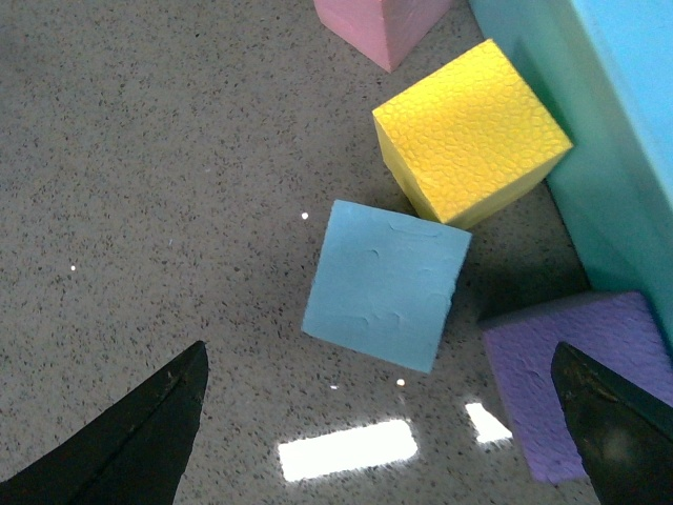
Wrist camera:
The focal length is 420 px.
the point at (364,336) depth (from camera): 7 inches
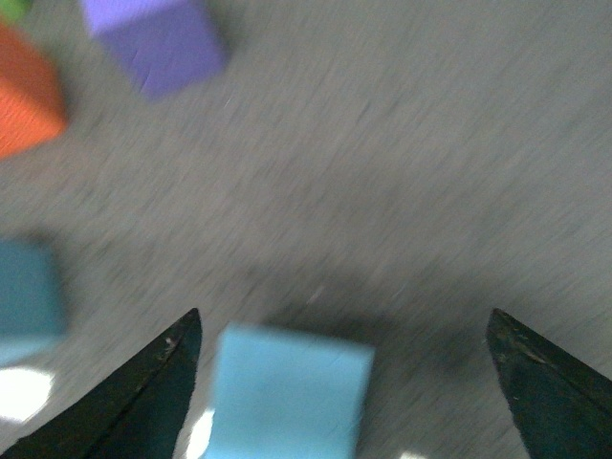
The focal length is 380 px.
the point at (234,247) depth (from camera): 9 inches
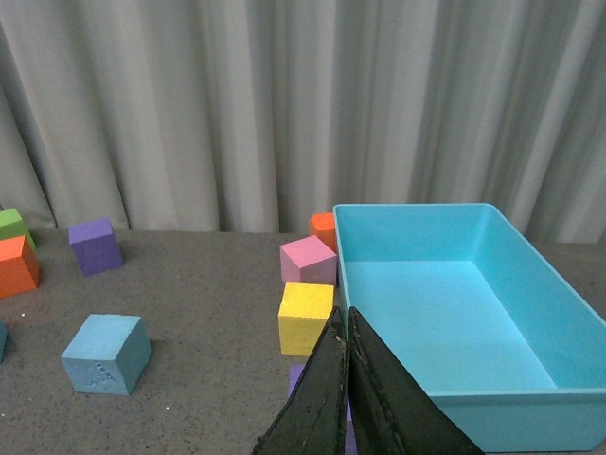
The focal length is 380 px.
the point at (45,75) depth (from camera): 22 inches
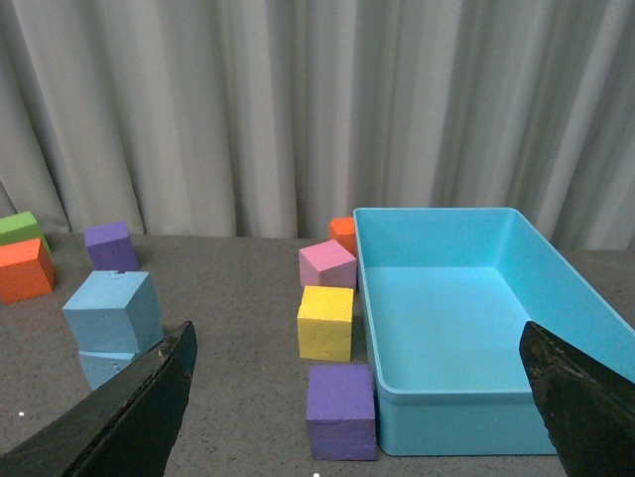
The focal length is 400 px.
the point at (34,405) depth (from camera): 16 inches
